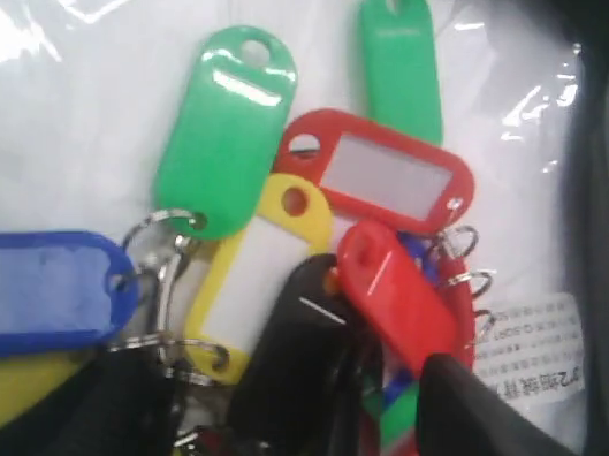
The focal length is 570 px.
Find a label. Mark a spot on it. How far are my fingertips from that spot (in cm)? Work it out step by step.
Where the fingertips would meet: pixel (281, 390), depth ~ 12.0 cm
Label: pixel (530, 359), depth ~ 14.8 cm
Ahead = object depth - fingertip depth = 14.8 - 12.0 = 2.8 cm
Right of the fingertips ~ 6.4 cm
Down from the fingertips ~ -0.1 cm
Distance = sqrt(ahead**2 + right**2 + down**2) = sqrt(2.8**2 + 6.4**2 + (-0.1)**2) = 7.0 cm
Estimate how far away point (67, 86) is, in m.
0.107
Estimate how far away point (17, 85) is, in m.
0.103
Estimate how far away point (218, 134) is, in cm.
11.2
